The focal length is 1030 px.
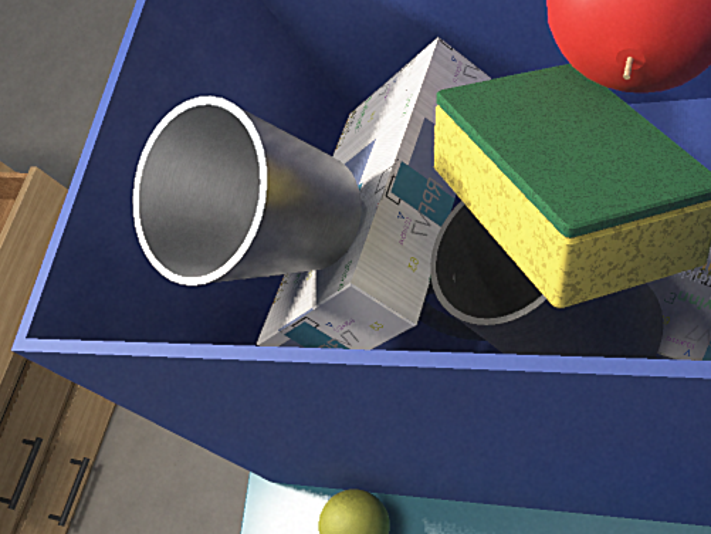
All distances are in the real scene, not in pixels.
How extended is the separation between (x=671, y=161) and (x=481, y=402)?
12.3 centimetres

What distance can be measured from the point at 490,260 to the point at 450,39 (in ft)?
0.523

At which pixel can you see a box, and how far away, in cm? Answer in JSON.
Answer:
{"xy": [389, 218], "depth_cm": 49.4}

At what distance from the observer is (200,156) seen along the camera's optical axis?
486 mm

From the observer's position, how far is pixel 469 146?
0.431 metres

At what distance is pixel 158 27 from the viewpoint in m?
0.537

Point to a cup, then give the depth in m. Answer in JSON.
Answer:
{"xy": [220, 198], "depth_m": 0.501}

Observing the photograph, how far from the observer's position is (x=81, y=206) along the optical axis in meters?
0.489

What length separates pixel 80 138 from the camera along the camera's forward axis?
222.9cm

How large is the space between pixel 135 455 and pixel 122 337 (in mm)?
1331

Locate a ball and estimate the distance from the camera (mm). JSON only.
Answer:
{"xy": [354, 526], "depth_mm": 552}

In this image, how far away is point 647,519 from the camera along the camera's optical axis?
0.516 meters

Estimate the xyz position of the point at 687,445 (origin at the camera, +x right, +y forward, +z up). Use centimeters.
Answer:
(12.6, 38.4, -6.8)

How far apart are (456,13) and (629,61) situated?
7.53 inches

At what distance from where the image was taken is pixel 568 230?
37.1 centimetres

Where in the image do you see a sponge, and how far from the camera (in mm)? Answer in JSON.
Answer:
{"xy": [575, 182], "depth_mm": 392}

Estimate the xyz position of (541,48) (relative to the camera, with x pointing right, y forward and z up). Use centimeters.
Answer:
(10.9, 60.0, 12.8)

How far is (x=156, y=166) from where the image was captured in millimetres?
475
